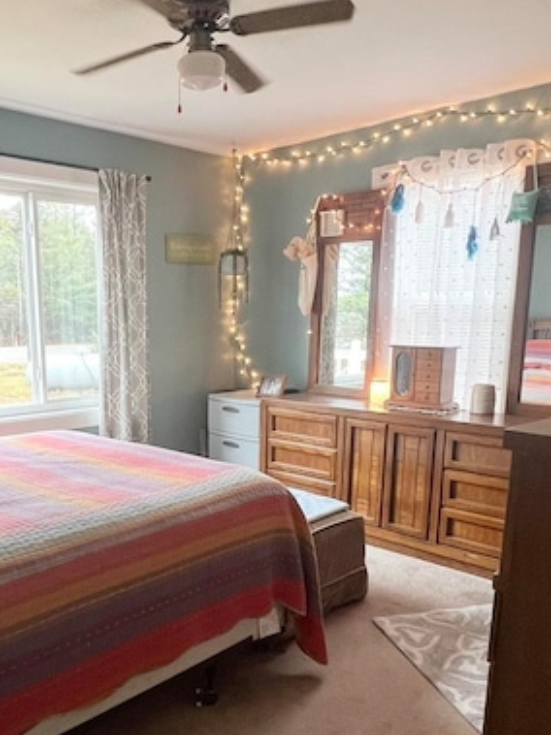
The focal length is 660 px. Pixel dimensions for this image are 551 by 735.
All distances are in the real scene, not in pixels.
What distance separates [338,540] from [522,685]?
162 cm

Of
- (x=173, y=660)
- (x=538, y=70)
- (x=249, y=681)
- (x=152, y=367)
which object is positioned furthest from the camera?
(x=152, y=367)

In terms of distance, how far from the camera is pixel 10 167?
3.89 metres

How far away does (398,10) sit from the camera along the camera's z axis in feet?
9.34

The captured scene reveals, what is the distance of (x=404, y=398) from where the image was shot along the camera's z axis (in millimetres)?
4059

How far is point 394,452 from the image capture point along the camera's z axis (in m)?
3.90

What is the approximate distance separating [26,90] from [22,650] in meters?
3.13

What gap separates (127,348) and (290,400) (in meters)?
1.15

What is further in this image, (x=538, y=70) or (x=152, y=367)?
(x=152, y=367)

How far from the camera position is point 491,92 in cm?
396

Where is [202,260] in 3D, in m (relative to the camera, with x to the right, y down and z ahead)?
(-0.56, -0.76, 4.99)

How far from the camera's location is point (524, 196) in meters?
3.78

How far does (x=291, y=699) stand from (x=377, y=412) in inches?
79.1

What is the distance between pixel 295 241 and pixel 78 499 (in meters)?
3.13

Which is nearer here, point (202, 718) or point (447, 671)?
point (202, 718)

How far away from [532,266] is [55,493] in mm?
2852

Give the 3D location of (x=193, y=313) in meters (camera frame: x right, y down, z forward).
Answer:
(-0.64, -0.38, 4.97)

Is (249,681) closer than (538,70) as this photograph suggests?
Yes

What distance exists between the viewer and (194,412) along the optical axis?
5.02 m

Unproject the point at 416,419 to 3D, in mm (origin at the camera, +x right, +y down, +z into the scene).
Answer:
(760, 317, 3791)

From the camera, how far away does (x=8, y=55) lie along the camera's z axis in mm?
3136

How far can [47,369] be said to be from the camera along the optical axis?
13.9ft

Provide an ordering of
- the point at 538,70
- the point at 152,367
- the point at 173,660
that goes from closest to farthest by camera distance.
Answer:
1. the point at 173,660
2. the point at 538,70
3. the point at 152,367
